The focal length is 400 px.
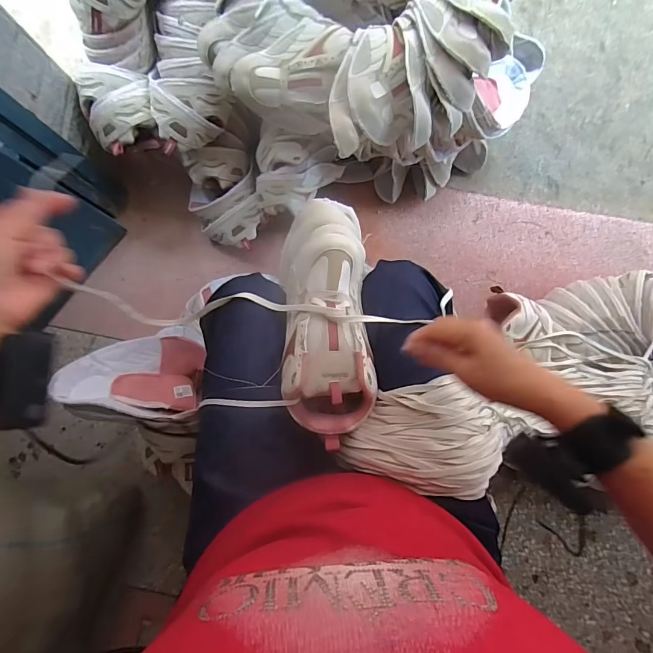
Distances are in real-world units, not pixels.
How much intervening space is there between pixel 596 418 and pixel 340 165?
79.9cm

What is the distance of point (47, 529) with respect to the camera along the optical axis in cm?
71.2

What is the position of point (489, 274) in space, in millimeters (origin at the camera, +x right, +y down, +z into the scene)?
(388, -123, 943)

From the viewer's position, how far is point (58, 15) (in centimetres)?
122.2

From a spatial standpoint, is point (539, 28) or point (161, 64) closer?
point (161, 64)

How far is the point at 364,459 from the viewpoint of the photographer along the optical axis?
1.480 feet

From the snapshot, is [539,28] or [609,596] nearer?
[609,596]

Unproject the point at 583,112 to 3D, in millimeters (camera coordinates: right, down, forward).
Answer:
(699, -582, 1079)

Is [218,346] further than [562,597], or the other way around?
[562,597]

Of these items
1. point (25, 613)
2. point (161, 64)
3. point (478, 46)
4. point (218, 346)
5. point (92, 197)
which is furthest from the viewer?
point (92, 197)

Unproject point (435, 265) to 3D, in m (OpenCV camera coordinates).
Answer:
(0.260, -0.145, 0.947)

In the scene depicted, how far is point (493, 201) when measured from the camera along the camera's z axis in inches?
38.74

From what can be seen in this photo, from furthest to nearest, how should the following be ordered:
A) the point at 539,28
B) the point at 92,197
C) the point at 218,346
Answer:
the point at 539,28, the point at 92,197, the point at 218,346

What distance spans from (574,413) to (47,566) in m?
0.86

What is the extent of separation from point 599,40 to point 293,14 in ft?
3.46

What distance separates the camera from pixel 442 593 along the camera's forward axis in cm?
21.0

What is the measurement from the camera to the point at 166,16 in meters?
0.78

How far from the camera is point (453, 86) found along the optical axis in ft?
1.99

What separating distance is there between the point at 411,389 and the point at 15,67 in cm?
86.2

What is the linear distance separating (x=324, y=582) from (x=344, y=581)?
1.1 cm

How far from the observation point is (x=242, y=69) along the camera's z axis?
2.105ft

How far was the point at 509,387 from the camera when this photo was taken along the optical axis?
32.4cm

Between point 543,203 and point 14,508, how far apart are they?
1295 mm
